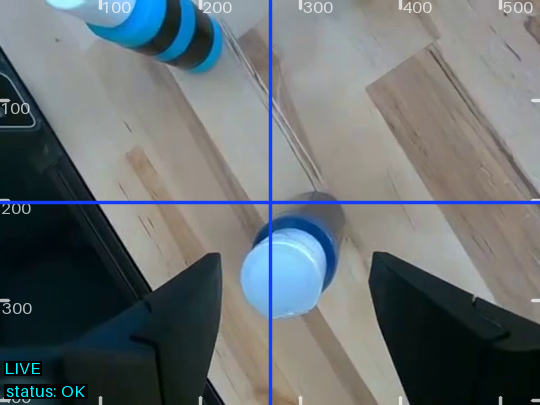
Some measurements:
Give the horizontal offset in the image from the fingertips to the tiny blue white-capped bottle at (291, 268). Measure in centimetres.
left 0.2 cm

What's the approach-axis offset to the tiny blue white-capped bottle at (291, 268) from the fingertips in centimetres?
approx. 0.5 cm

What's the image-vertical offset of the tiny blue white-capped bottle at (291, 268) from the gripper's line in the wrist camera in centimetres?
down 0.4 cm

